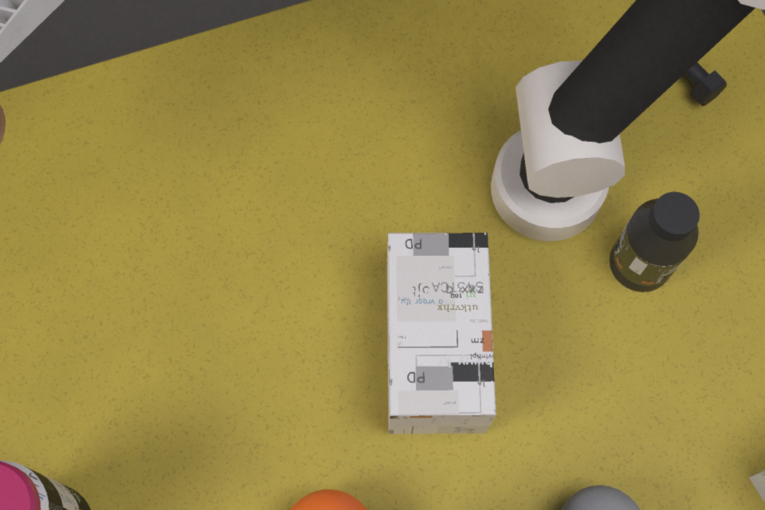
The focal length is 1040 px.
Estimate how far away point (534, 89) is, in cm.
68.1
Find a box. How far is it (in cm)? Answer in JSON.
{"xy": [439, 334], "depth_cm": 68.0}
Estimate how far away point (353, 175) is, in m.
0.792
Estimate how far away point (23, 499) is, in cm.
58.2
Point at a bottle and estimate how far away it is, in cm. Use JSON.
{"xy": [655, 241], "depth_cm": 69.1}
